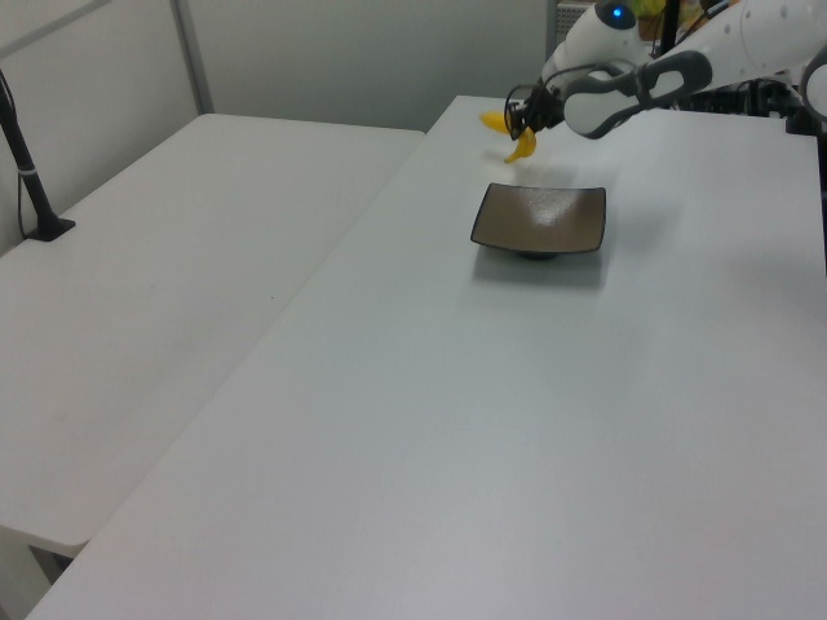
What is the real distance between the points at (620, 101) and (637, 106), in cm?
2.7
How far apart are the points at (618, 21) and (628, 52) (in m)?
0.051
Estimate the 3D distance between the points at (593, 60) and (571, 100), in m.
0.096
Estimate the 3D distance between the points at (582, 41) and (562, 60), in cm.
6.2
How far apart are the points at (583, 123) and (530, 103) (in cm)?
22.1
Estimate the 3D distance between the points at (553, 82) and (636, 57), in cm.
15.6
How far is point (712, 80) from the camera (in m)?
1.107
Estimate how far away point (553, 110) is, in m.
1.428
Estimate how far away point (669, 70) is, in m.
1.122
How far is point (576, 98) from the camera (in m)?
1.239
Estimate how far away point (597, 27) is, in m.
1.241
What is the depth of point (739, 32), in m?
1.060
